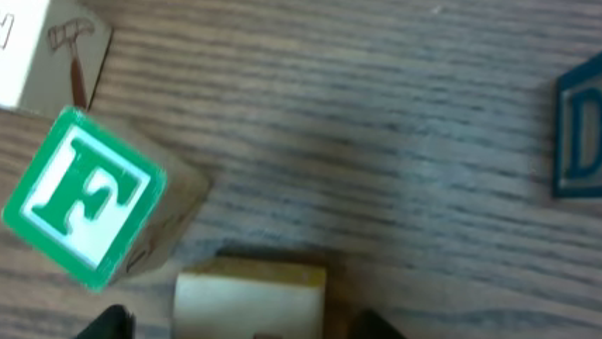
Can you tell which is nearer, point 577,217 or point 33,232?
point 33,232

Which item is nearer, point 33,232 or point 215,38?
point 33,232

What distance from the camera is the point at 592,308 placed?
0.113 meters

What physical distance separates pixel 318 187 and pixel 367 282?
27 mm

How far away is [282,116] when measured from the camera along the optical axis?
12.3 cm

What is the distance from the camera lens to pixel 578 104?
105 mm

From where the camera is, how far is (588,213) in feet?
0.377

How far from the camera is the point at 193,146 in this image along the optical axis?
0.124m

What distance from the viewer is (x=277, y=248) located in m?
0.120

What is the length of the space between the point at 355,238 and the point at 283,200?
21 millimetres

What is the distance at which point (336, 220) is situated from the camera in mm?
119

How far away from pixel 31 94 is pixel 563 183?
12.5 cm

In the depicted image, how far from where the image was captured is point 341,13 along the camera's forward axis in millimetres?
124

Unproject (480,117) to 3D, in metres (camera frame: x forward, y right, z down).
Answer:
(0.119, 0.044, -0.013)

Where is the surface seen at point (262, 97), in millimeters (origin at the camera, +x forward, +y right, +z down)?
(123, -11, -20)

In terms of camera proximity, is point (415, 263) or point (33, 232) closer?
point (33, 232)

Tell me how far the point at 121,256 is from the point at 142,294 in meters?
0.035

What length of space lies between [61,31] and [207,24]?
0.039m

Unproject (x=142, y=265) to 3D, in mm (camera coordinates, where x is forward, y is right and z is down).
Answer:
(106, -38, 23)

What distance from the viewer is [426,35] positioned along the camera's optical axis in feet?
0.398

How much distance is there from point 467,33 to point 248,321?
3.51 inches
